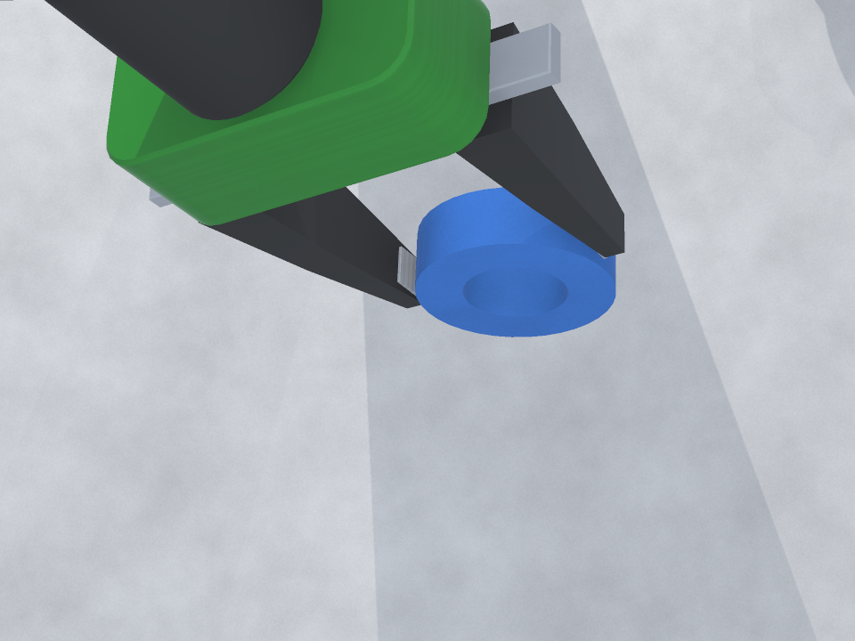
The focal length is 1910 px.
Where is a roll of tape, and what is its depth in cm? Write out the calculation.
Location: (508, 294)
Edge pixels: (416, 262), (614, 262)
Size in the image = 614 - 416 = 198 px
Real size ≈ 5.9 cm
Distance = focal length × real size / size in the image = 1910 × 5.9 / 198 = 56.9 cm
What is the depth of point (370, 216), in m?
0.578
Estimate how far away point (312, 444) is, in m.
0.915
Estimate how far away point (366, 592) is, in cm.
90.7
